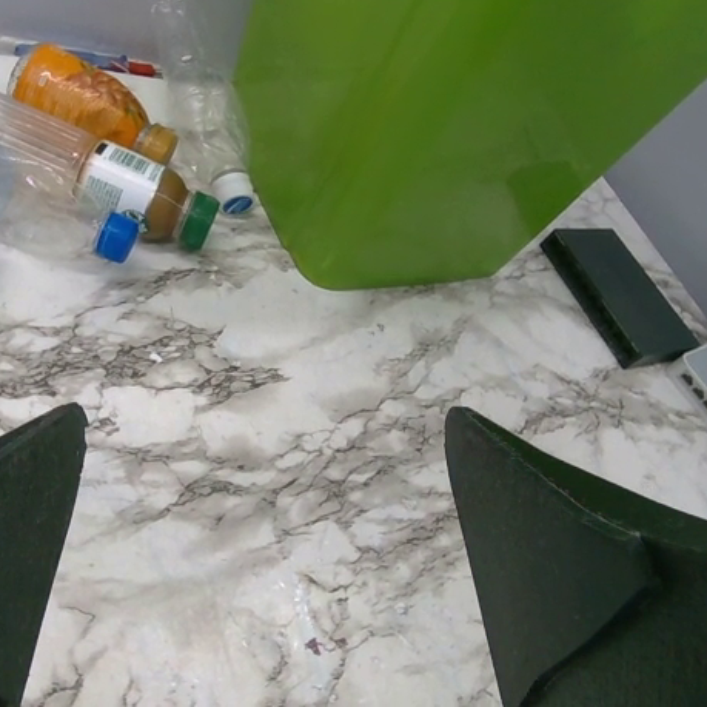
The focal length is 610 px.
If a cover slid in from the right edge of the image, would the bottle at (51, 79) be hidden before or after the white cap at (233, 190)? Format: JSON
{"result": "after"}
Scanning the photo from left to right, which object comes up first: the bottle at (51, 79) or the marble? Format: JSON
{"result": "the bottle"}
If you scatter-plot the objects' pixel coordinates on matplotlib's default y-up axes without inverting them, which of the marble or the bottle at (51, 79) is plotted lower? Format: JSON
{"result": "the bottle"}
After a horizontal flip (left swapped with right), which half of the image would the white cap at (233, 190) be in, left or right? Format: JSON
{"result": "right"}
